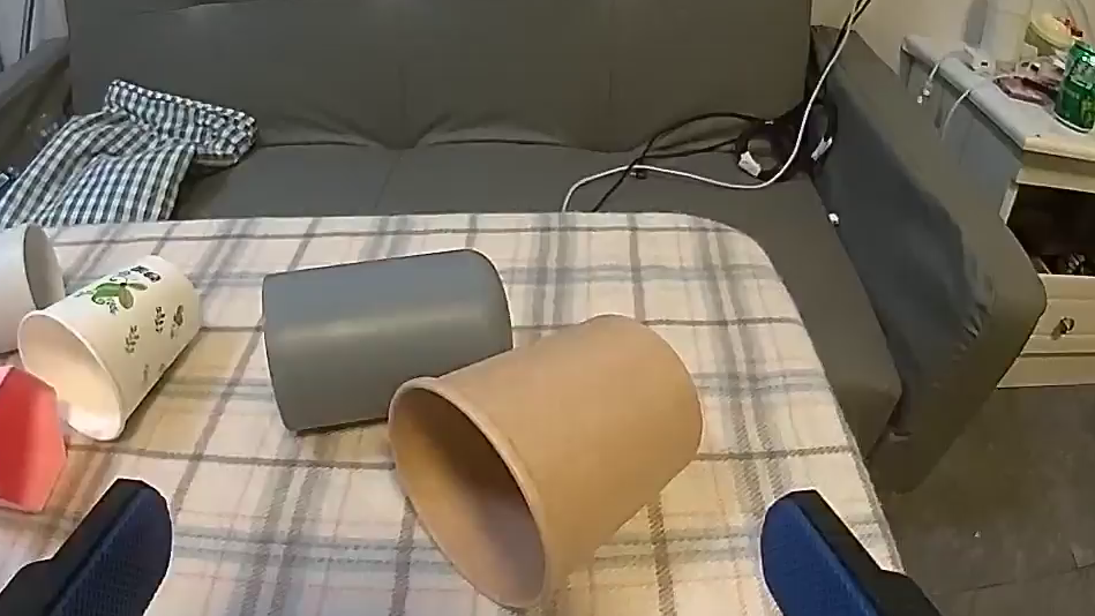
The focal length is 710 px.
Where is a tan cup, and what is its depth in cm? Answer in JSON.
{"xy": [530, 453], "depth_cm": 20.2}
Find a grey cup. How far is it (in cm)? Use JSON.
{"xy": [344, 328], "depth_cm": 28.1}
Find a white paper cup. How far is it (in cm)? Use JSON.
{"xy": [107, 344], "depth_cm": 28.4}
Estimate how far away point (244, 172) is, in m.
0.944
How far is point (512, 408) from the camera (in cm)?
21.2
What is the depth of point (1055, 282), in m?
0.786
